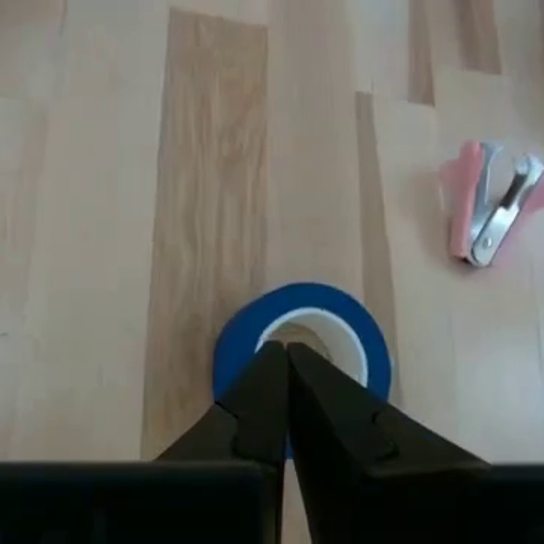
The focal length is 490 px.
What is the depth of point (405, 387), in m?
0.202
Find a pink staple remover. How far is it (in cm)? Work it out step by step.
Location: (485, 218)
Endpoints: (450, 162), (515, 227)
Size in the image = sqrt((515 - 450)^2 + (227 - 162)^2) = 92 px
Actual size: about 4.3 cm
Depth = focal length * actual size / size in the image = 490 * 4.3 / 92 = 22.9 cm
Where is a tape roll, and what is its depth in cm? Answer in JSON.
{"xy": [315, 307], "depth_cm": 17.4}
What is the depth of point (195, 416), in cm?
17.8
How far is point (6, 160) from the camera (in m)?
0.181
